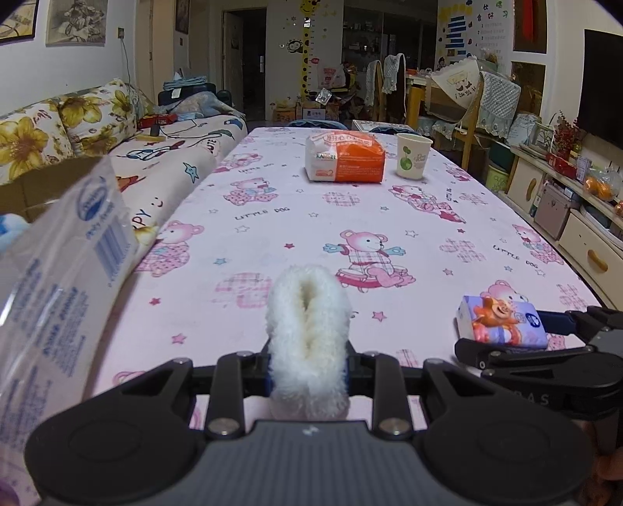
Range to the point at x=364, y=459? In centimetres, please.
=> Depth: 5 centimetres.
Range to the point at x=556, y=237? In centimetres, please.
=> Depth: 101 centimetres.
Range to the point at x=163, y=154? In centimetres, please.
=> Depth: 88 centimetres.
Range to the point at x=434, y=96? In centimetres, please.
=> Depth: 155 centimetres.
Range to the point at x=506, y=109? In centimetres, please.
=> Depth: 129 centimetres.
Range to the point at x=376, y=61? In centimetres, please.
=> Depth: 188 centimetres.
